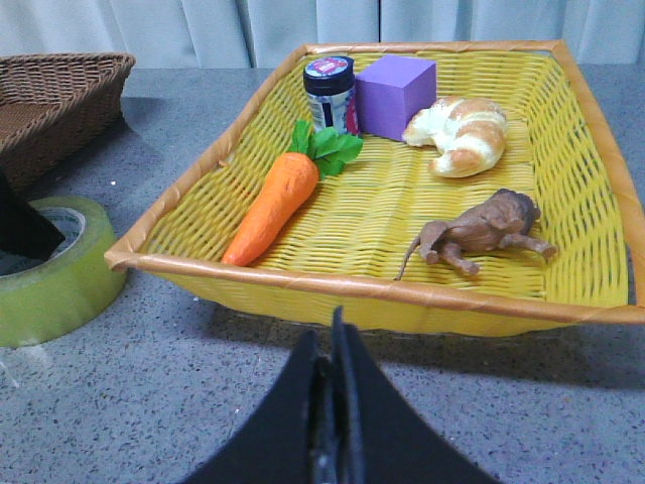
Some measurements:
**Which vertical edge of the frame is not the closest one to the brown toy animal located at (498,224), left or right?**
left

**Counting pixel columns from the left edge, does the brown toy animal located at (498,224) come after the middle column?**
yes

